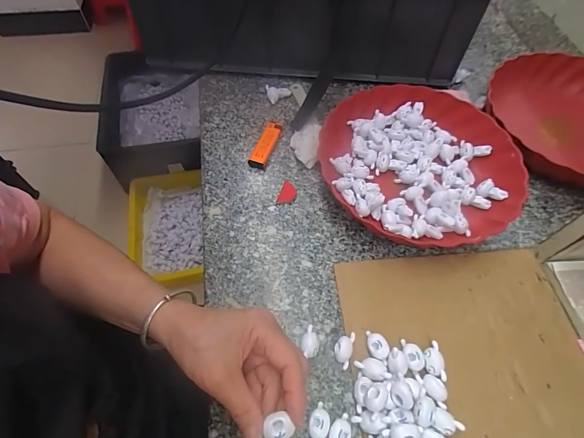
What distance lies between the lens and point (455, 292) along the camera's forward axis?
1.235 feet

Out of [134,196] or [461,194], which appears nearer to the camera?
[461,194]

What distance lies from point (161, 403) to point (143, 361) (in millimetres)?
61

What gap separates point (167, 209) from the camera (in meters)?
1.26

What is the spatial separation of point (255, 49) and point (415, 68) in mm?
251

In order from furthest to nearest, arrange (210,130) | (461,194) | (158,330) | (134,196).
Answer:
1. (134,196)
2. (210,130)
3. (461,194)
4. (158,330)

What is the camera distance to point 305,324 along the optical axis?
0.36 m

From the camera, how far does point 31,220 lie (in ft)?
1.01

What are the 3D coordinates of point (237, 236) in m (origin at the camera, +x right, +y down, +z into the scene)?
(-0.065, 0.020, 0.417)

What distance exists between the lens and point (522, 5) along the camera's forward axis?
72.4 cm

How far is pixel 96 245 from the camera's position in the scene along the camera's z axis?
0.35m

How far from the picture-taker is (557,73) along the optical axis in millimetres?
538

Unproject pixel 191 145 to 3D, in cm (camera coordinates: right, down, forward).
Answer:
(-35.2, -25.7, 122.3)

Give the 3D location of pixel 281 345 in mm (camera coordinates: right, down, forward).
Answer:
(-8, 94, 260)

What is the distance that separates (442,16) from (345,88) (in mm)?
162

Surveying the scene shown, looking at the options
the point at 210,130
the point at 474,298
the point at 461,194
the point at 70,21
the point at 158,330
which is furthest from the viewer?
the point at 70,21

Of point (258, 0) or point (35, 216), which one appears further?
point (258, 0)

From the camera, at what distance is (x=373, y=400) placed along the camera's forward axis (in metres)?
0.29

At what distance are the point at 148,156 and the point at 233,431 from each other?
113.0cm

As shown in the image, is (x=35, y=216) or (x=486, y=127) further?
(x=486, y=127)

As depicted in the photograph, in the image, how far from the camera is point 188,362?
0.847 feet

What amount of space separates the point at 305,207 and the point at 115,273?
0.736 ft

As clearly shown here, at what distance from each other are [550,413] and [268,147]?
414mm
